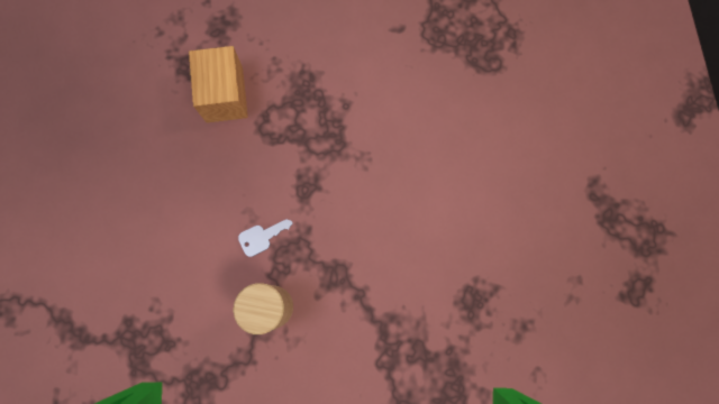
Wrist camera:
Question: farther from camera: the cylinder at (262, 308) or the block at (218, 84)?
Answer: block

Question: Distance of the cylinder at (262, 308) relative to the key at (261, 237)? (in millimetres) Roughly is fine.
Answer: 82

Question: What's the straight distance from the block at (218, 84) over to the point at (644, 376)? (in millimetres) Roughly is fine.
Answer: 400

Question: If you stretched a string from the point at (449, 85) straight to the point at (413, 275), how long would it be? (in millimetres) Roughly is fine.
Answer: 166

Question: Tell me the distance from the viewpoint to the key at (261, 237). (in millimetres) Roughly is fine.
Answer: 391

